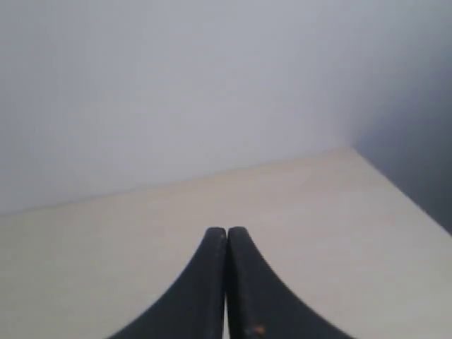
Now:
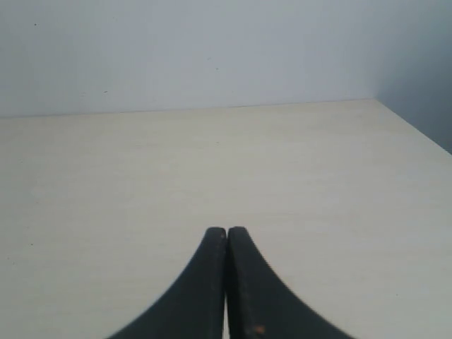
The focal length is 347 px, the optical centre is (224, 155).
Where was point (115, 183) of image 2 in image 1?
[123, 276]
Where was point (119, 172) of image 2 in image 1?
[124, 262]
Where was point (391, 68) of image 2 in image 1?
[360, 122]
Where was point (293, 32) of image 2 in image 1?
[267, 106]
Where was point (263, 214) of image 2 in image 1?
hidden
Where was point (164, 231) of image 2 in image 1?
hidden
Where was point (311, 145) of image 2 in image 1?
[295, 210]
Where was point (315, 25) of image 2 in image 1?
[286, 98]
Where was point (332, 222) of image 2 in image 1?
[318, 297]
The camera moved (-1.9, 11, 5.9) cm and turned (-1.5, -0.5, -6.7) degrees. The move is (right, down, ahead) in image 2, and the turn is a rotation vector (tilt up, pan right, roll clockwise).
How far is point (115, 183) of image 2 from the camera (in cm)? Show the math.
Match in image 1: (123, 276)
Lens distortion: small
Without the rotation = (123, 276) rotated by (1.5, 0.5, 6.7) degrees = (114, 253)
Shift in y = 253 − 183 = 70 px
Pixels from centre = 253 − 155 = 98 px
Depth = (focal length × move down − pixels from centre × move ahead) ÷ shift = (347 × 11 − 98 × 5.9) ÷ 70 = (3817 − 578.2) ÷ 70 = 3238.8 ÷ 70 = 46.3 cm
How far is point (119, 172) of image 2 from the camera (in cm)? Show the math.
Match in image 1: (124, 262)
Lens distortion: small
Without the rotation = (124, 262) rotated by (1.5, 0.5, 6.7) degrees = (117, 240)
Shift in y = 240 − 172 = 68 px
Pixels from centre = 240 − 155 = 85 px
Depth = (focal length × move down − pixels from centre × move ahead) ÷ shift = (347 × 11 − 85 × 5.9) ÷ 68 = (3817 − 501.5) ÷ 68 = 3315.5 ÷ 68 = 48.8 cm
